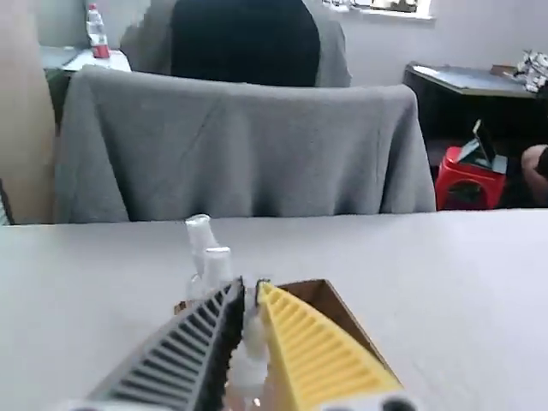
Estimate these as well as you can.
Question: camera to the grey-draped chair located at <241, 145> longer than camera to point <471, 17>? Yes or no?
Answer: No

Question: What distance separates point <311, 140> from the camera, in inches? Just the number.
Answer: 23.7

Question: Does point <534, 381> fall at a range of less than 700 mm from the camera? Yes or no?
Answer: Yes

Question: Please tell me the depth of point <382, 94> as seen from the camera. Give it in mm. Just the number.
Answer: 604

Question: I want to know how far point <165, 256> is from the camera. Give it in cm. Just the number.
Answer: 54.8

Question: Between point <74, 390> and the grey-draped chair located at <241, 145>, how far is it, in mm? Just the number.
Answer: 379

